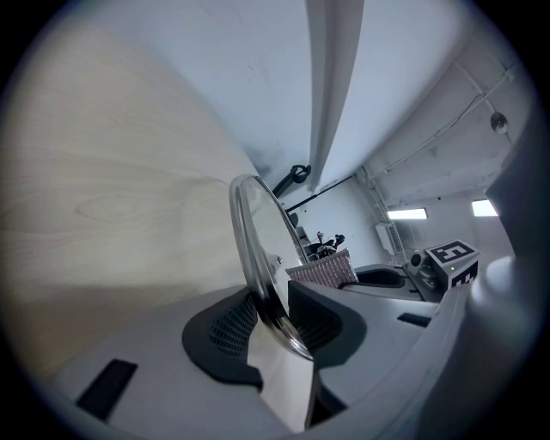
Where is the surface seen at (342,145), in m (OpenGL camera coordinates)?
(0.803, 0.829, -1.297)

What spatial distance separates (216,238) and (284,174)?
69.59 inches

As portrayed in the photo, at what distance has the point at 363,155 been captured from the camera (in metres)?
2.152

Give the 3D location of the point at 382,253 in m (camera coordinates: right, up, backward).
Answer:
(3.438, -1.170, -3.294)

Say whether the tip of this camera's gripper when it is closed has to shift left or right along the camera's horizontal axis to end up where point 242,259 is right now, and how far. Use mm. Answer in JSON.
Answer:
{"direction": "left", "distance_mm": 31}

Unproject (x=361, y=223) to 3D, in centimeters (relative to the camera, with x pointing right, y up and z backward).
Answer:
(271.5, -21.8, -356.5)

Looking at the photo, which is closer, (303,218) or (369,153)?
(369,153)

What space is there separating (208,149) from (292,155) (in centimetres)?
128.9

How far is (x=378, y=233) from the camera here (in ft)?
10.947

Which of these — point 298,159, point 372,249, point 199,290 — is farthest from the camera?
point 372,249

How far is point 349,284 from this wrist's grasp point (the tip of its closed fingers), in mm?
96

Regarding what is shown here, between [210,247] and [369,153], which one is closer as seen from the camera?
[210,247]

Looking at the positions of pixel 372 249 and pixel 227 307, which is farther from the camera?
pixel 372 249

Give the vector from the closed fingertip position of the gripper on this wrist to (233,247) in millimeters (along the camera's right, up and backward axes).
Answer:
(-66, 9, -70)

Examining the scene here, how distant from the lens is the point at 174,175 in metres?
0.133

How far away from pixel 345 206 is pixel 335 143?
9.907 feet

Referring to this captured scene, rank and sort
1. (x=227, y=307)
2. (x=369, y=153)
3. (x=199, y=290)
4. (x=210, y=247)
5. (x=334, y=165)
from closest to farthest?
(x=227, y=307)
(x=199, y=290)
(x=210, y=247)
(x=334, y=165)
(x=369, y=153)

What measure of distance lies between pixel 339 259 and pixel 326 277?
2.9 centimetres

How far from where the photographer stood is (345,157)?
177.2 cm

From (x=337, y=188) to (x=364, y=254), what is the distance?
7.385 feet

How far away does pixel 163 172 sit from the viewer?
0.383ft

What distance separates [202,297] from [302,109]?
3.670ft

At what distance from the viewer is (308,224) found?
394.6 cm

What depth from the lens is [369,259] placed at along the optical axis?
3.390m

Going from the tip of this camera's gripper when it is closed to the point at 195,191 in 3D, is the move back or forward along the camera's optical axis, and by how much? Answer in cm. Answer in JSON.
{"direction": "forward", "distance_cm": 4.9}

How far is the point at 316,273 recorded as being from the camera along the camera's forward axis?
155 millimetres

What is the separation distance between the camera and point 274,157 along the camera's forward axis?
1269 millimetres
